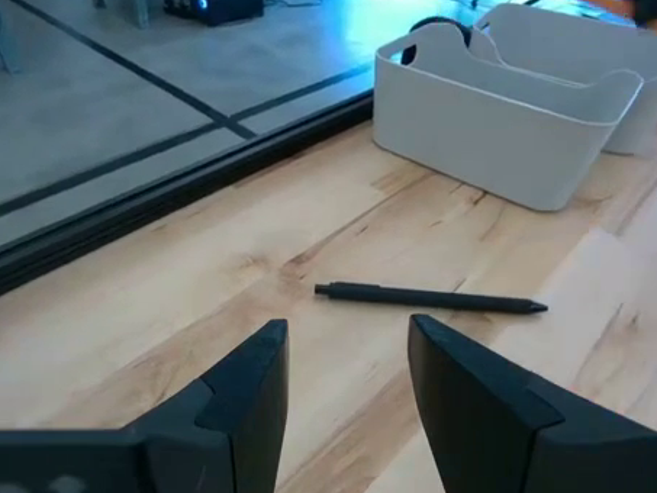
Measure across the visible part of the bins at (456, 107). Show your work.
Physical size ≈ 17.5 cm
Opposite edges: (375, 86), (603, 145)
Apparent size = √((603 - 375)² + (145 - 86)²) = 236 px
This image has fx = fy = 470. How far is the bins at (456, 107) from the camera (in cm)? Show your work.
Depth = focal length × physical size / apparent size = 470 × 17.5 / 236 = 34.9 cm
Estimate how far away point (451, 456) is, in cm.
8.2
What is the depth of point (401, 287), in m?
0.303
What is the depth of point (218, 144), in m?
1.978
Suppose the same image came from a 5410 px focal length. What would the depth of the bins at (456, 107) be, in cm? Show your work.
Depth = focal length × physical size / apparent size = 5410 × 17.5 / 236 = 401.2 cm
